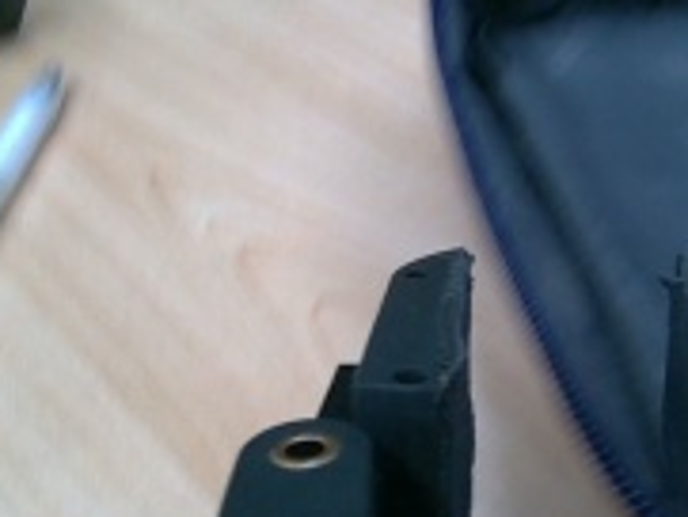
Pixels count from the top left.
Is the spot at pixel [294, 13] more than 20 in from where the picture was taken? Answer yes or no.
No.
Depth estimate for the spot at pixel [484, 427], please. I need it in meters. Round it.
0.17 m.
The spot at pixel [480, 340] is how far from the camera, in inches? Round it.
7 in.
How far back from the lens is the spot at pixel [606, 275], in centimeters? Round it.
18 cm.
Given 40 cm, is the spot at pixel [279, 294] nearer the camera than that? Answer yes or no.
Yes.
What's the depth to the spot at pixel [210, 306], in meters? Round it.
0.21 m.
